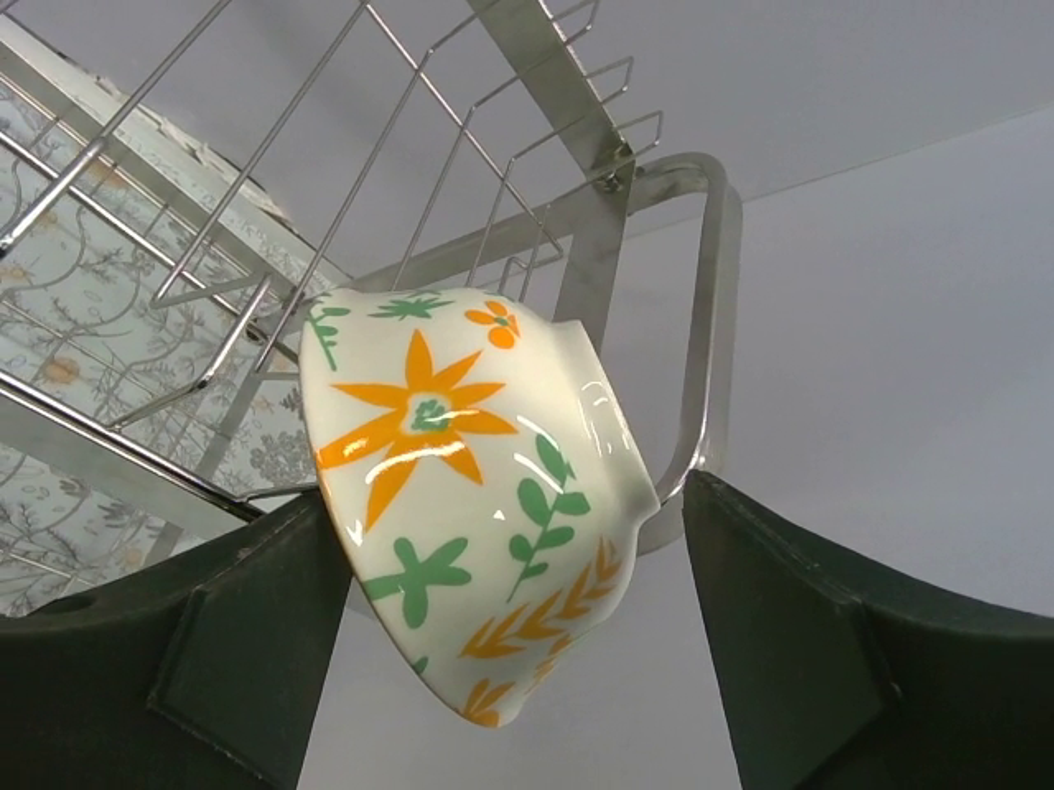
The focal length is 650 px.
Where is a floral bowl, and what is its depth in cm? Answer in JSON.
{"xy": [488, 492], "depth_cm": 11.6}
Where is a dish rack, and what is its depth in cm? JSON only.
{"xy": [104, 329], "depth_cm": 45.3}
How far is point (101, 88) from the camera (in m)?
0.489
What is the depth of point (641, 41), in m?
0.391
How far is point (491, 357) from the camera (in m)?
0.124
